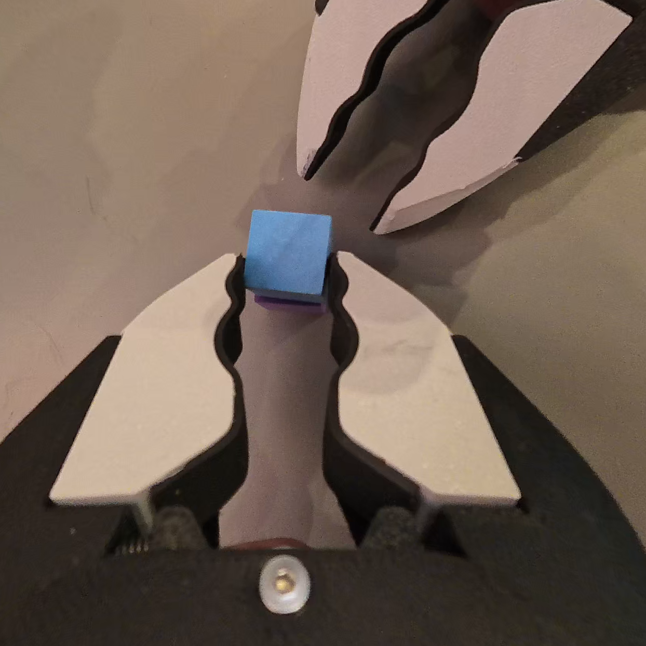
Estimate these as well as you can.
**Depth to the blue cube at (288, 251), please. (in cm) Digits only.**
12.6

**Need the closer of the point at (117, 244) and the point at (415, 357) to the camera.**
point at (415, 357)

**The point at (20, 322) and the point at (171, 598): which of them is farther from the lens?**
point at (20, 322)

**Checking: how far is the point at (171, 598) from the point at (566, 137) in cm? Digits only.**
20.7

